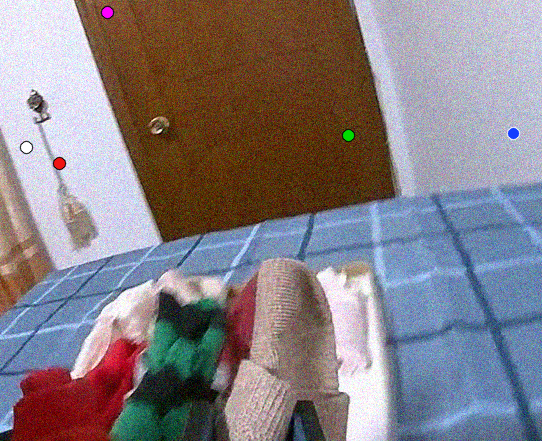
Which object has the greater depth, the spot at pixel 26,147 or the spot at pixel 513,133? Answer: the spot at pixel 26,147
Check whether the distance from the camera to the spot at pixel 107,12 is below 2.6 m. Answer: yes
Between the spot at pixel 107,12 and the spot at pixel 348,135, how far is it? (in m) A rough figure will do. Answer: 0.9 m
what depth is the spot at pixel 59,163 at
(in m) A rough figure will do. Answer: 1.3 m
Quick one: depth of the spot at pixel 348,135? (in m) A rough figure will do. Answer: 1.5 m
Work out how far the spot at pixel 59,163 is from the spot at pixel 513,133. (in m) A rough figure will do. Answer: 1.4 m
